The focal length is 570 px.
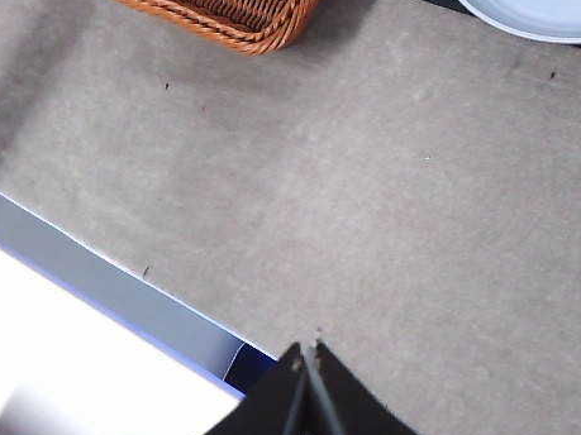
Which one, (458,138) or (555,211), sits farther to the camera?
(458,138)

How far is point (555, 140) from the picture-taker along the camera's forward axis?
0.365 metres

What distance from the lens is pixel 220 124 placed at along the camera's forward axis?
0.463 meters

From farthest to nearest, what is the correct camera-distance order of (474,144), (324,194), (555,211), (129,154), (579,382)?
(129,154) → (324,194) → (474,144) → (555,211) → (579,382)

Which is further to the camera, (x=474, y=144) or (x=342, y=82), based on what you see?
(x=342, y=82)

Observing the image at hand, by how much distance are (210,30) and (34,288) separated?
0.269 meters

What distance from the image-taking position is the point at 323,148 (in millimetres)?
425

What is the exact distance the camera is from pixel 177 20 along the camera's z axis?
16.33 inches

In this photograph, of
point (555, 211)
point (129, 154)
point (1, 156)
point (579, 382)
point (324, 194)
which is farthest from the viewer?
point (1, 156)

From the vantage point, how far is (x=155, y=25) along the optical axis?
0.510 meters

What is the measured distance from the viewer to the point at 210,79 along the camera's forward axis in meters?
0.477

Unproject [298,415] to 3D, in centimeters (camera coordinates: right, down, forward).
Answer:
(0.1, 3.6, 10.3)

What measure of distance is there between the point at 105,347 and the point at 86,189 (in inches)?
5.44

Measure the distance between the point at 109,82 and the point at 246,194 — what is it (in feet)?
0.581

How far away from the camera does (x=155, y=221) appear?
18.37 inches

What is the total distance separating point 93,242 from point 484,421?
13.17 inches

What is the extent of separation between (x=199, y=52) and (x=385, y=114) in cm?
17.4

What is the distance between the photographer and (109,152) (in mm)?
500

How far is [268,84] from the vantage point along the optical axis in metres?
0.455

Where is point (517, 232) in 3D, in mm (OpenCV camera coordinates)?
(144, 9, 361)

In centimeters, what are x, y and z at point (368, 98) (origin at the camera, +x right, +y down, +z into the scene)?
(5.7, -8.7, 42.0)

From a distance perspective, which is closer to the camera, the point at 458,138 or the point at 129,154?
the point at 458,138
